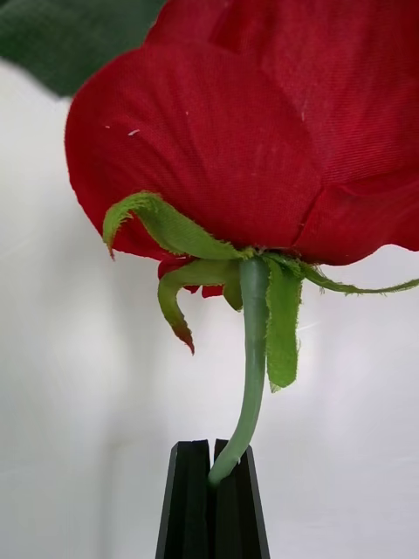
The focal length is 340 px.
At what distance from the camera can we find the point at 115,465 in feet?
0.50

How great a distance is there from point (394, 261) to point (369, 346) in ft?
0.14

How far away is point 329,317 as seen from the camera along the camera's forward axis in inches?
6.25

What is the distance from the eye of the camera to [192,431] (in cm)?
15.4

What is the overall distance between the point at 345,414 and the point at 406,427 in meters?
0.03

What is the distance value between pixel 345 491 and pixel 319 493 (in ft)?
0.04

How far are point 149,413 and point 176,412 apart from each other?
1.2 cm

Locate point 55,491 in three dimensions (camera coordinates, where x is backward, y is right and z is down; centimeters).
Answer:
(-15.0, -6.6, 9.3)

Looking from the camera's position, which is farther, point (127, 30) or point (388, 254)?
point (388, 254)

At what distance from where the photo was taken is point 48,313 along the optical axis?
15.0cm

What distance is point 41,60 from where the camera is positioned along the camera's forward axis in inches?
5.67

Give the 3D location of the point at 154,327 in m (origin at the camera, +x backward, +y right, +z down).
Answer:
(-0.153, -0.023, 0.021)

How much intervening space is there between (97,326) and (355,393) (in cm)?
12.3

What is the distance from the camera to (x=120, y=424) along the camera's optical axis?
15.2cm

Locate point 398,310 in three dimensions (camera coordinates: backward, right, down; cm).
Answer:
(-16.1, 9.1, 1.4)

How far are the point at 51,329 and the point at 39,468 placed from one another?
61 mm

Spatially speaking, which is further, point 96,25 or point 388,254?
point 388,254

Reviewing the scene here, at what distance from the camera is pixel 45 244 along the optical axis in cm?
15.0

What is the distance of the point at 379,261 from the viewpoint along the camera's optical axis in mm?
161

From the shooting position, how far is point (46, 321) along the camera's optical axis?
0.491 feet
